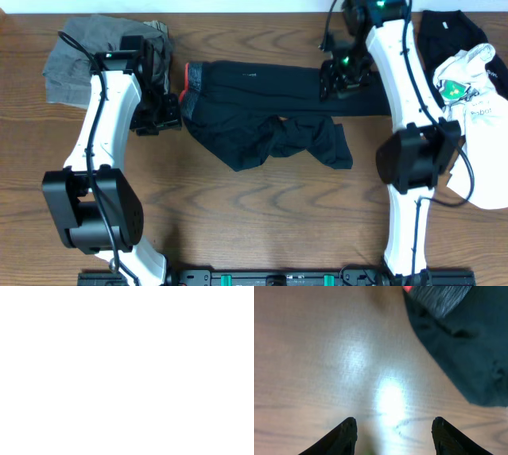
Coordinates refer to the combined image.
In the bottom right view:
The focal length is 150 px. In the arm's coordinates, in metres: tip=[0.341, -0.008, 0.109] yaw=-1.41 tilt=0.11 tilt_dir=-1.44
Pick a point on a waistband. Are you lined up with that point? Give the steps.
Waistband: pixel (441, 298)
Spot straight below the gripper: (385, 355)
Gap right in the picture ≈ 0.040 m
Gap up in the picture ≈ 0.072 m
Picture right, in the arm's axes = (cos(yaw), sin(yaw)) = (cos(-1.41), sin(-1.41)) = (0.160, -0.987)
Picture up, in the arm's axes = (-sin(yaw), cos(yaw)) = (0.987, 0.160)
Move = gap right × picture right + gap up × picture up = 0.040 × (0.160, -0.987) + 0.072 × (0.987, 0.160) = (0.077, -0.028) m
Target = tip + move = (0.341, -0.008) + (0.077, -0.028) = (0.418, -0.036) m
Length of the move = √(0.077² + (-0.028)²) = 0.082 m
Lined up (within 0.02 m)? 0.082 ≥ 0.02, so no
